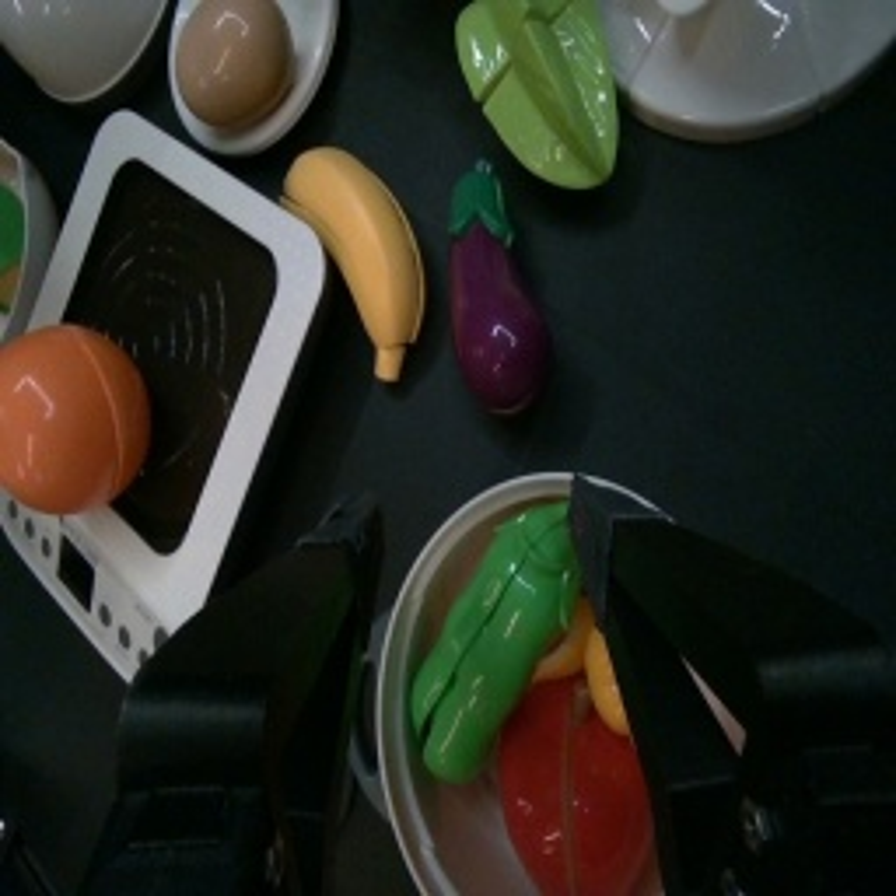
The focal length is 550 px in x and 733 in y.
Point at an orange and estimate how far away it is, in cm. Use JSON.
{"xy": [64, 414], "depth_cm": 21.3}
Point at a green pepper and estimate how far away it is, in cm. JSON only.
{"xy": [544, 78], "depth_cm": 21.0}
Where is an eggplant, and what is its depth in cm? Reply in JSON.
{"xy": [491, 323], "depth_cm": 20.5}
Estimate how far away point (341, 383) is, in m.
0.261
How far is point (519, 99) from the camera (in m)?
0.218
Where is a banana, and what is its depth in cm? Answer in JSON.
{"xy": [351, 246], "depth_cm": 23.9}
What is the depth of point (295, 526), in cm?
26.3
